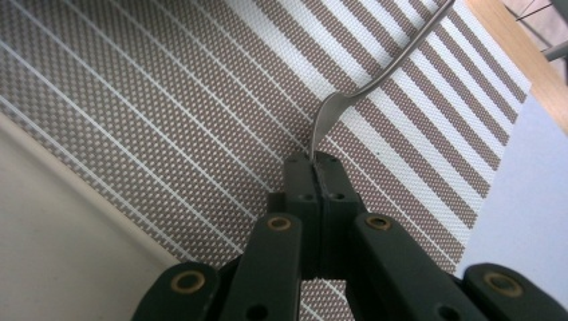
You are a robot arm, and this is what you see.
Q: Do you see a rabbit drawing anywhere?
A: nope
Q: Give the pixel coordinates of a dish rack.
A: no dish rack in view
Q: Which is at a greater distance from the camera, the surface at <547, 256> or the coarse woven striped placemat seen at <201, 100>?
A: the surface at <547, 256>
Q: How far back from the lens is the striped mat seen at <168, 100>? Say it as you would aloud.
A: one hundred nine millimetres
